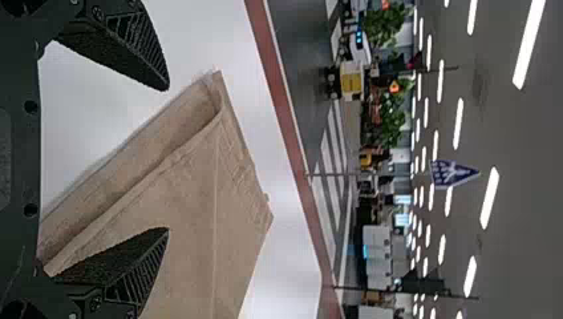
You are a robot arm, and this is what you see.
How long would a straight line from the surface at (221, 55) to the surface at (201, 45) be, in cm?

5.0 cm

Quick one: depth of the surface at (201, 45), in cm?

40.1 cm

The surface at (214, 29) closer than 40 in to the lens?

Yes

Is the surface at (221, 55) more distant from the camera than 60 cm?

No

